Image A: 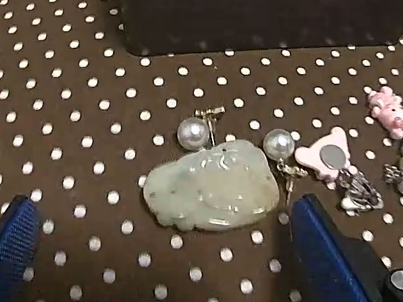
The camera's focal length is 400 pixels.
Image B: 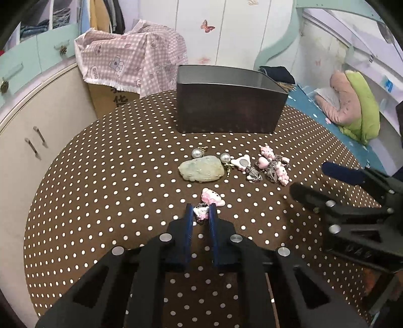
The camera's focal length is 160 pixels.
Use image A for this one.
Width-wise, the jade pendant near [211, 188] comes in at 3cm.
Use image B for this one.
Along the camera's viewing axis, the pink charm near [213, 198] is 13cm out.
